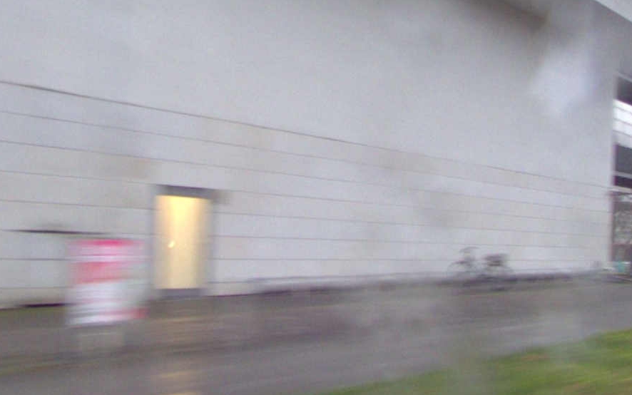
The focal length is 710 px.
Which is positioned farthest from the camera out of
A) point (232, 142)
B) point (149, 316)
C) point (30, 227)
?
point (232, 142)

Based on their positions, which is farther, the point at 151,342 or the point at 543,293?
the point at 543,293

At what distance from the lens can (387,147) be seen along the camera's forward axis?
18410mm

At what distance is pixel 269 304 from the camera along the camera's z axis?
13.1 m

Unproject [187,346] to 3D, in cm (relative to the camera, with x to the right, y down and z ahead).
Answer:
(-149, 168, 808)

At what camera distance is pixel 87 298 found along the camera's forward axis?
23.3ft

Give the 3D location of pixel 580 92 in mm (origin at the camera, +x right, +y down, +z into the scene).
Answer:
(9500, -3611, 26515)

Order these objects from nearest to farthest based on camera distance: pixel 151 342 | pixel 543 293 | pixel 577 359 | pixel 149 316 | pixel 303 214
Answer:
pixel 577 359, pixel 151 342, pixel 149 316, pixel 303 214, pixel 543 293

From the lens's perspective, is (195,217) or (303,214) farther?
(303,214)

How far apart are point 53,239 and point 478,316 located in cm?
743

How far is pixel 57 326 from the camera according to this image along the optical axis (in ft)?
29.8

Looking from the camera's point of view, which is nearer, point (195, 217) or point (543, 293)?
point (195, 217)

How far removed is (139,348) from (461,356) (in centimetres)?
370

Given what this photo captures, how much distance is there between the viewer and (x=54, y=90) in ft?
39.0

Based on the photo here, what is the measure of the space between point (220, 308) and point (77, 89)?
437 cm

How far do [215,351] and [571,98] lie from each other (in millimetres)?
21217

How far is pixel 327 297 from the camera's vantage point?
14487 millimetres

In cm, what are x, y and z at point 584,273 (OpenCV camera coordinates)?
(938, 260, 2544)

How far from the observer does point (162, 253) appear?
1334cm

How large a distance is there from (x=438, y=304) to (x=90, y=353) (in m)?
8.31

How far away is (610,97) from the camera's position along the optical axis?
28.4 m

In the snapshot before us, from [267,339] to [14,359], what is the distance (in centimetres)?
313

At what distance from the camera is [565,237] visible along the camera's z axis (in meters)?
25.6
